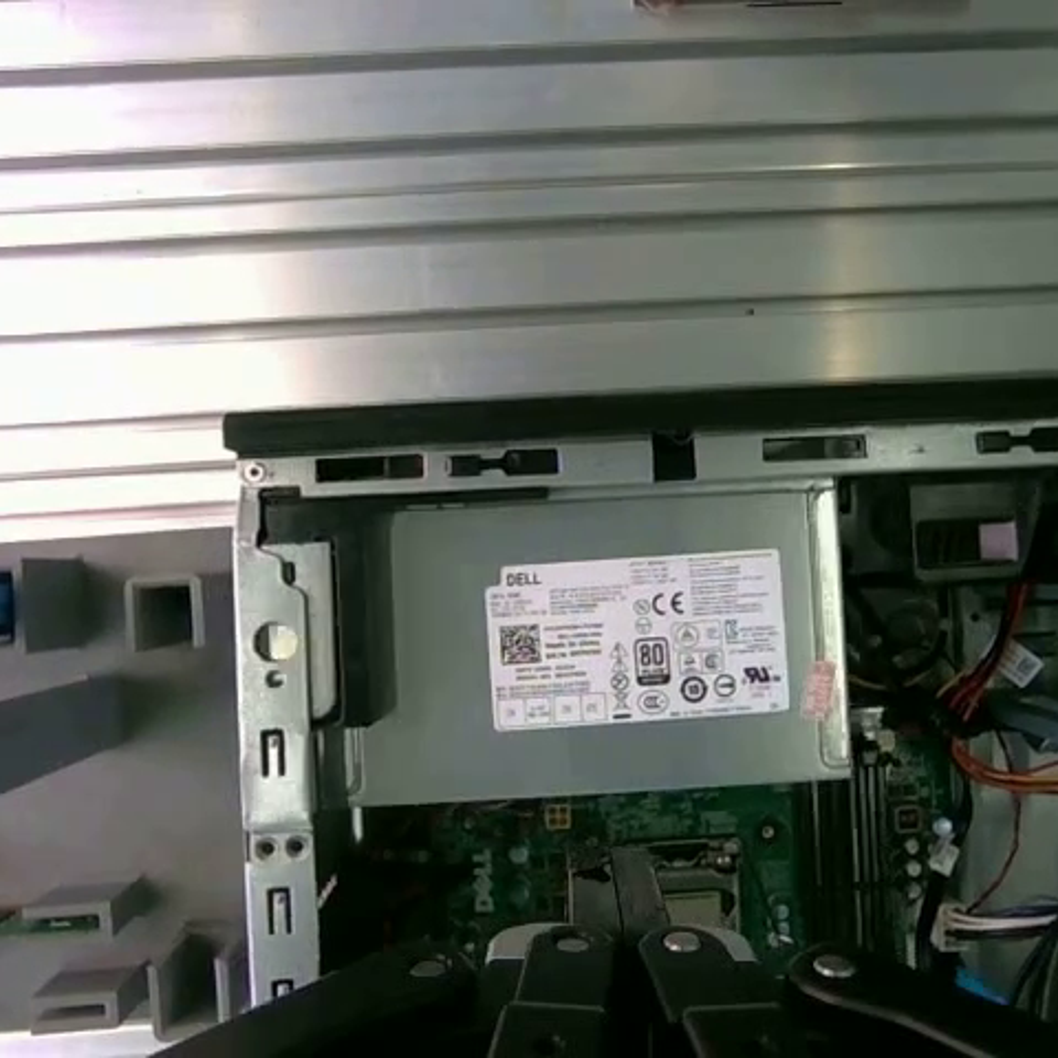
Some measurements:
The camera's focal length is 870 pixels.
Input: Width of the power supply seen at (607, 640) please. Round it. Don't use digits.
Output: Eight centimetres.
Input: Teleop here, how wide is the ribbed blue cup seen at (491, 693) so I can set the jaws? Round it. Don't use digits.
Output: No ribbed blue cup visible.
